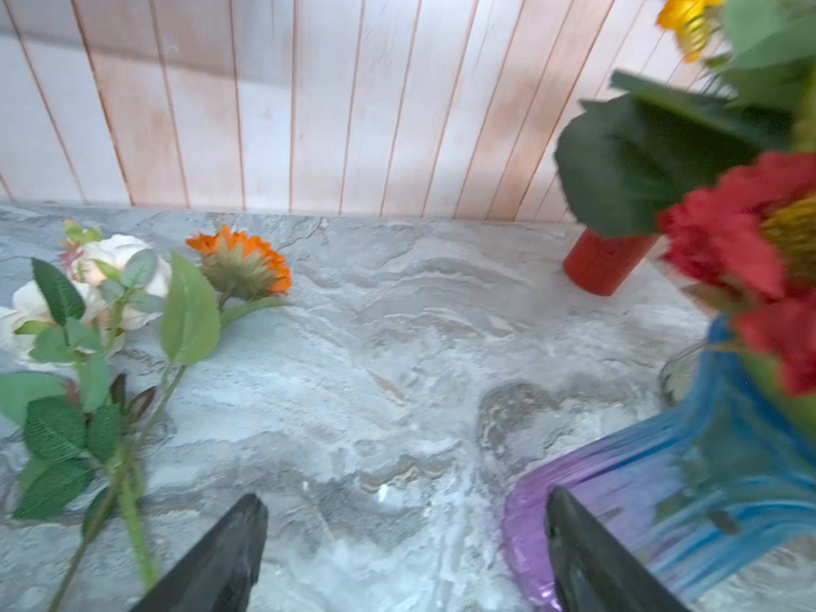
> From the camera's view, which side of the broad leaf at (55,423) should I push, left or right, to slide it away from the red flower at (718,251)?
right
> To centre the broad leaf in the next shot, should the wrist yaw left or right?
left
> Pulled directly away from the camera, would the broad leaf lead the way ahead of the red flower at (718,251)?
yes
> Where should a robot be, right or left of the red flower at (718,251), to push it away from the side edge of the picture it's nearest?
right
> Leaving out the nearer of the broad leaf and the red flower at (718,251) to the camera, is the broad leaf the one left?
yes
